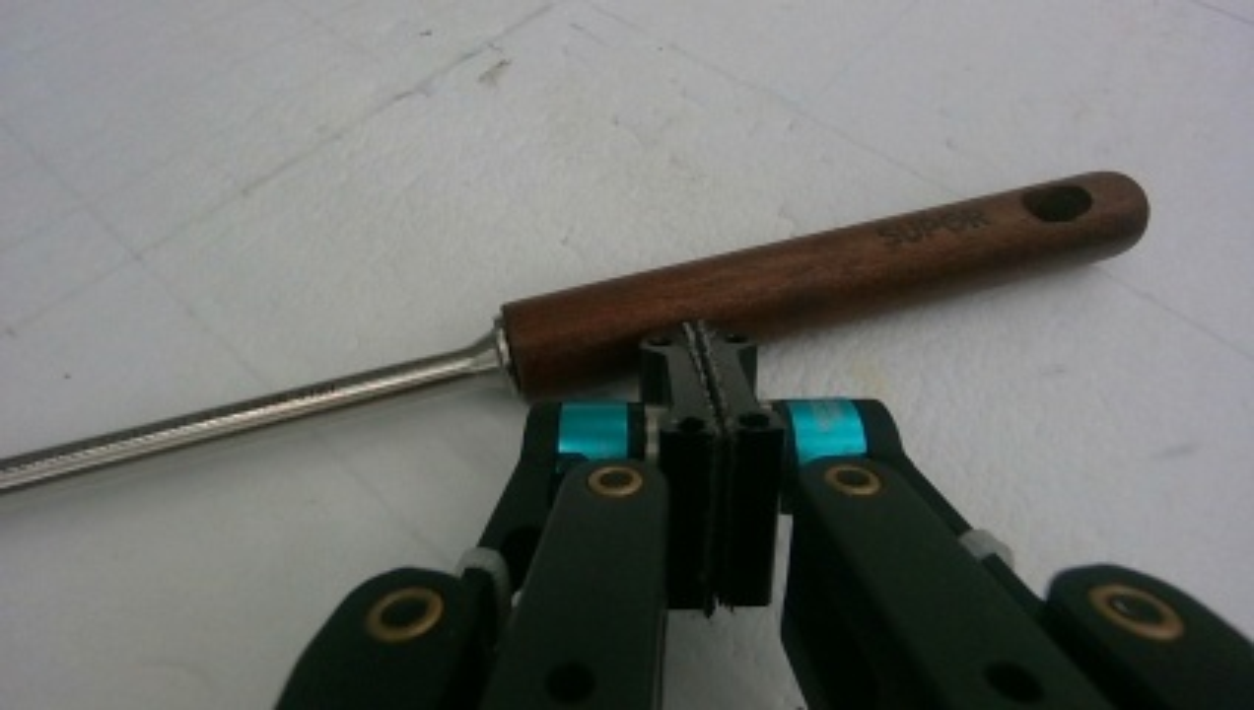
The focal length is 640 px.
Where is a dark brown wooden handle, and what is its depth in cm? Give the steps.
Position in the image: (820, 279)
Opposite edges: (818, 236), (837, 320)
Apparent span = √((837 − 818)² + (320 − 236)²) = 86 px
Physical span ≈ 1.6 cm
Distance from the camera = focal length × physical span ÷ apparent span = 640 × 1.6 ÷ 86 = 11.9 cm
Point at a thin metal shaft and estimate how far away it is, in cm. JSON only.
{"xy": [468, 365], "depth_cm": 11.4}
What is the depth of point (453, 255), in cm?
12.8
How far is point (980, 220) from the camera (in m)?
0.122
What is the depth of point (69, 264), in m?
0.125
